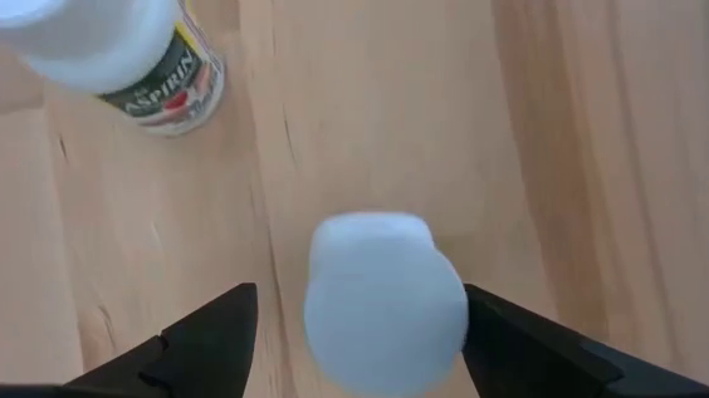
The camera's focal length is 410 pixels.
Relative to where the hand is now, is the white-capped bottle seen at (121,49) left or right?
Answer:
left
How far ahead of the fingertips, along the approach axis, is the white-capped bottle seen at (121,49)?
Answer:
0.023 m
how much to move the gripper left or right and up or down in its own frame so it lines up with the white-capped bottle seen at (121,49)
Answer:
left 0.064 m, up 0.063 m
